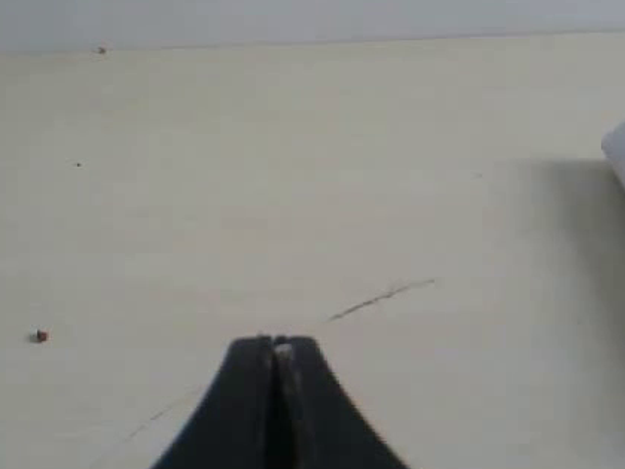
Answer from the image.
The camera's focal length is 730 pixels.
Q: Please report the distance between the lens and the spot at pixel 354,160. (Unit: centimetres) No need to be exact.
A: 51 centimetres
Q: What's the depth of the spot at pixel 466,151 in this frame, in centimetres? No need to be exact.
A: 51 centimetres
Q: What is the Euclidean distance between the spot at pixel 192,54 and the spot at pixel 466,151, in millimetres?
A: 288 millimetres
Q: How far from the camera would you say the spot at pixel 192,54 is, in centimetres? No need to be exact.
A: 67 centimetres
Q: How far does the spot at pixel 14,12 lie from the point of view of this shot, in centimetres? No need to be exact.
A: 65 centimetres
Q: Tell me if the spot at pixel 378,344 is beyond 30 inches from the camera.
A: No
